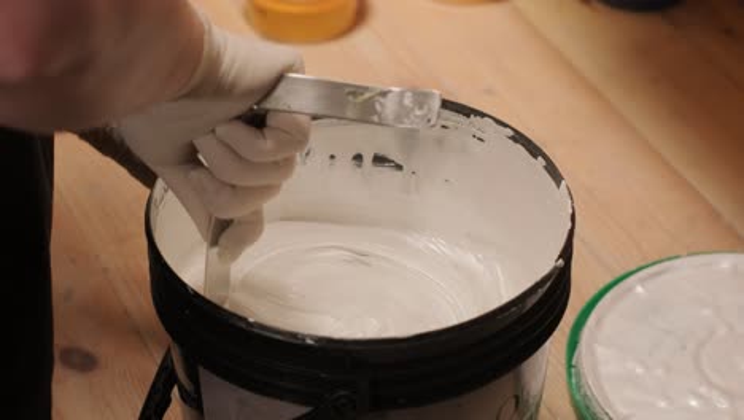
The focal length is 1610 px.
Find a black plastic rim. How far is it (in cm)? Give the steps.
Pixel: (364, 358)
Endpoints: (186, 352), (561, 317)
Span in the image = sqrt((561 - 186)^2 + (352 - 317)^2) = 377 px
Actual span ≈ 23.1 cm
Depth = focal length * actual span / span in the image = 1610 * 23.1 / 377 = 98.6 cm
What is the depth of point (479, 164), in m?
1.19
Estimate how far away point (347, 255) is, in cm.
121.8
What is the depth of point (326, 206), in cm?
125.3
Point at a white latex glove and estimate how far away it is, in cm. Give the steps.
Pixel: (223, 137)
Endpoints: (220, 255), (236, 35)
Span in the image = sqrt((236 - 220)^2 + (255 - 35)^2) = 221 px
Actual span ≈ 14.2 cm
Depth = focal length * actual span / span in the image = 1610 * 14.2 / 221 = 103.4 cm
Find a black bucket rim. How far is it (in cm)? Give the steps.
Pixel: (380, 342)
Endpoints: (174, 339), (568, 272)
Span in the image = sqrt((568 - 174)^2 + (339 - 272)^2) = 400 px
Actual span ≈ 24.2 cm
Depth = focal length * actual span / span in the image = 1610 * 24.2 / 400 = 97.4 cm
